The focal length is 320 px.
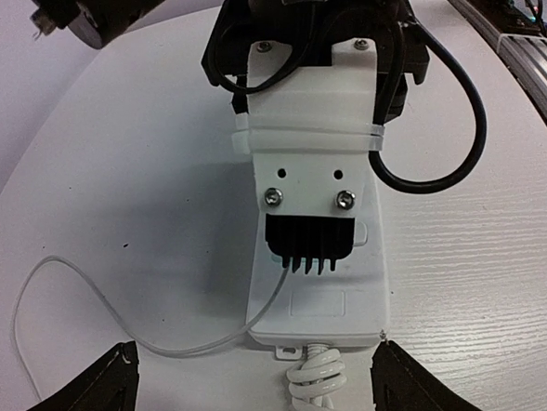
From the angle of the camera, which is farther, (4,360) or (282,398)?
(4,360)

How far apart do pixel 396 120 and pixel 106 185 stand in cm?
29.7

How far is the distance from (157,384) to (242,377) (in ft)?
0.20

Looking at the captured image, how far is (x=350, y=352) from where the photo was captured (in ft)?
0.56

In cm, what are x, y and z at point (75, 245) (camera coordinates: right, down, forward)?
(-19.1, 3.9, 26.3)

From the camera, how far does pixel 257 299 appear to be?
172 mm

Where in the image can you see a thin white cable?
(117, 318)

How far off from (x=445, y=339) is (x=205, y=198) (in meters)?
0.21

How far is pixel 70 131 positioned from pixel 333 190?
441mm

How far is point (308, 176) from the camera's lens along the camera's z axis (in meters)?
0.11

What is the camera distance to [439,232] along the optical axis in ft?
0.67

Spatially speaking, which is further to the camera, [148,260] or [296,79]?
[148,260]

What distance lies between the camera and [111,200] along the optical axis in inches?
11.28

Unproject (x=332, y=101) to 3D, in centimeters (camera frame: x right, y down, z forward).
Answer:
(2.1, -3.6, 10.6)

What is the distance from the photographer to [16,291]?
24.6cm

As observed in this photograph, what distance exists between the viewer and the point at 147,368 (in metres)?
0.19

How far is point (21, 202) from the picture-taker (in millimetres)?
327

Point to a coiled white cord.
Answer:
(316, 383)

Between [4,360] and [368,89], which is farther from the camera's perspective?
[4,360]
